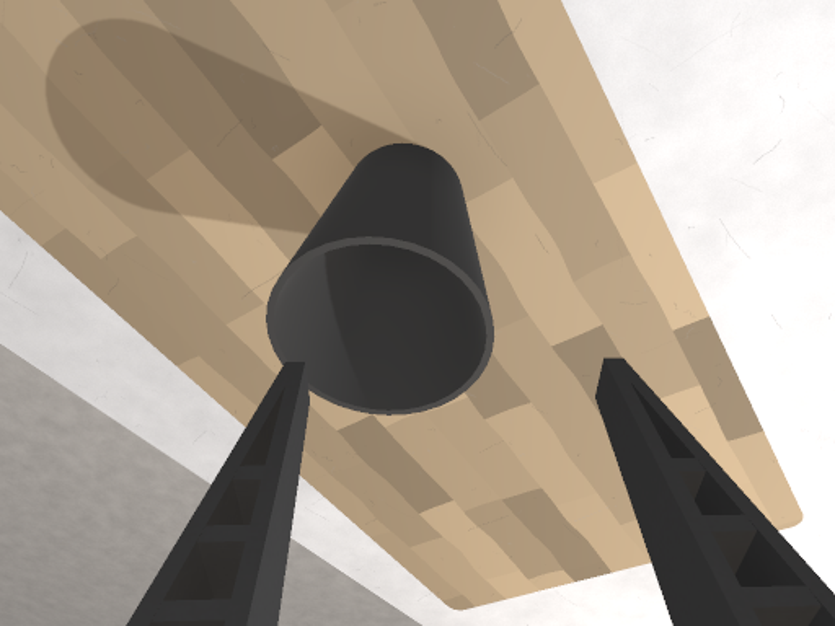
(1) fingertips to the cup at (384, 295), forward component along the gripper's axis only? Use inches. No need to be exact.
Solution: 7 in
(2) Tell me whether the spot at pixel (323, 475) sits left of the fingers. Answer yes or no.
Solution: yes
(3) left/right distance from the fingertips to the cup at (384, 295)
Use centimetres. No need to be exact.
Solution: 2 cm left
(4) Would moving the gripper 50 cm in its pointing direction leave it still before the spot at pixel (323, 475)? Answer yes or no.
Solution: no
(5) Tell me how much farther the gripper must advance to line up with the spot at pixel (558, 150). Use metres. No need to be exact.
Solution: 0.21 m
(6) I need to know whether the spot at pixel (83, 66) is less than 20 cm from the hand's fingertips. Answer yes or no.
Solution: no
